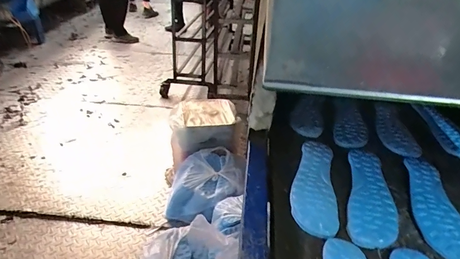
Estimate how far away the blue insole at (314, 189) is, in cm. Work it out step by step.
Endpoints: (307, 140), (317, 237)
True size ≈ 18.1 cm
Apparent size = √((317 − 307)² + (237 − 140)²) = 98 px
Focal length ≈ 320 px
Depth = focal length × true size ÷ apparent size = 320 × 18.1 ÷ 98 = 59.1 cm
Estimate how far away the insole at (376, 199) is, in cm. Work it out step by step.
Endpoints: (374, 154), (371, 249)
True size ≈ 17.3 cm
Apparent size = √((374 − 371)² + (249 − 154)²) = 95 px
Depth = focal length × true size ÷ apparent size = 320 × 17.3 ÷ 95 = 58.3 cm
